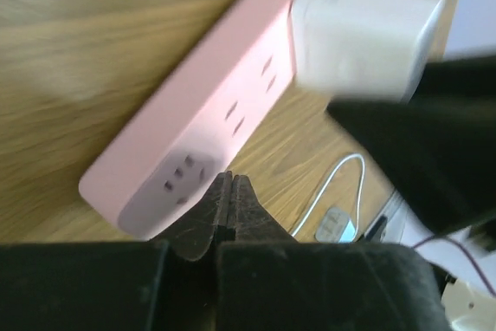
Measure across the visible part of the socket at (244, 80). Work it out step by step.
Real size: about 4.8 cm
Edge pixels: (200, 41), (273, 105)
Size in the image = sqrt((273 - 200)^2 + (105 - 41)^2) = 97 px
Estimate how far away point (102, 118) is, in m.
0.136
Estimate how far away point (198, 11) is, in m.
0.157
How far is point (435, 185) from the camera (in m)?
0.141
